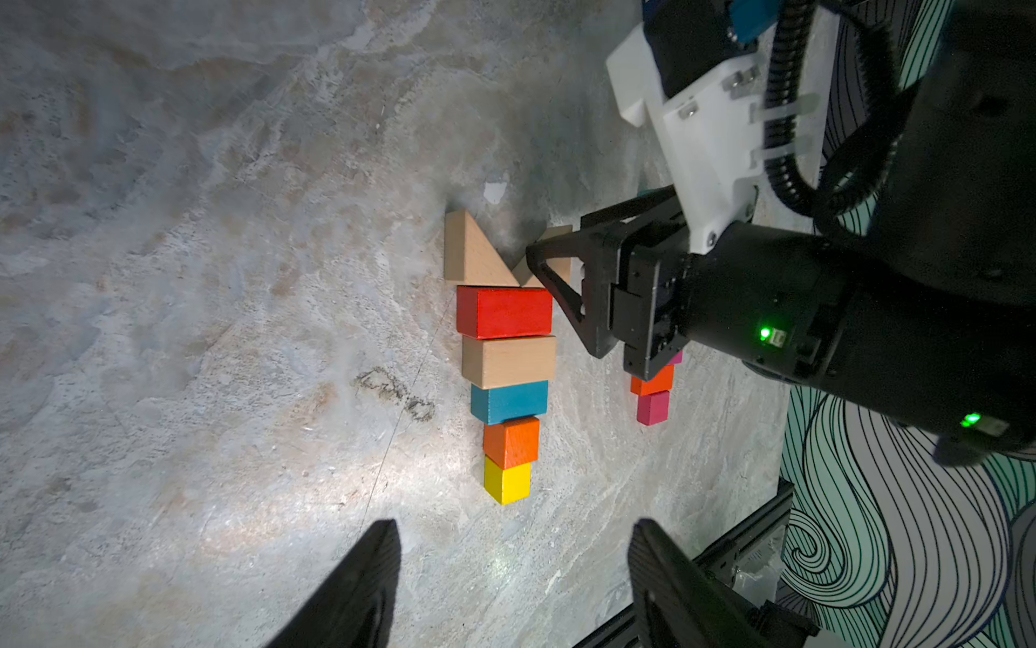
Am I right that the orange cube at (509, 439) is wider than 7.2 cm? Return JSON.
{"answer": false}

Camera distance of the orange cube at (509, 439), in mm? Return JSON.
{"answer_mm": 246}

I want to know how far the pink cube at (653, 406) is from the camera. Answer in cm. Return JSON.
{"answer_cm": 35.2}

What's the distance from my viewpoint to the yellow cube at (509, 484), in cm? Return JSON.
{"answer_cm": 25.5}

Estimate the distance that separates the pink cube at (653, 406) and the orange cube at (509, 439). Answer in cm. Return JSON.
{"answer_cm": 17.5}

